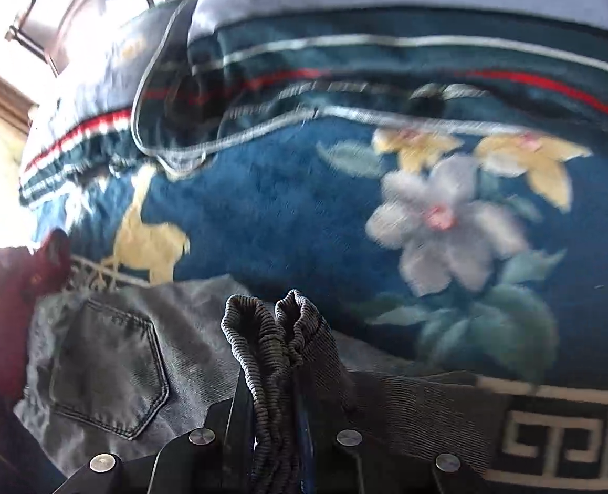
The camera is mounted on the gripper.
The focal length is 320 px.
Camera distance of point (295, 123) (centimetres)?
around 30.6 cm

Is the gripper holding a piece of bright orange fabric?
No, the fabric held by the gripper is grey.

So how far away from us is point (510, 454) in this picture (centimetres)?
around 13.0 cm

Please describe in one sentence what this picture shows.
A gripper pinches a fold of grey denim clothing lying on a blue blanket decorated with flowers and an animal figure, with dark striped bedding behind it.

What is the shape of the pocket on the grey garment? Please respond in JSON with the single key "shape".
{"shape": "pentagon"}

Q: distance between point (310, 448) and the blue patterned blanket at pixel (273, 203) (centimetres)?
around 23.3 cm

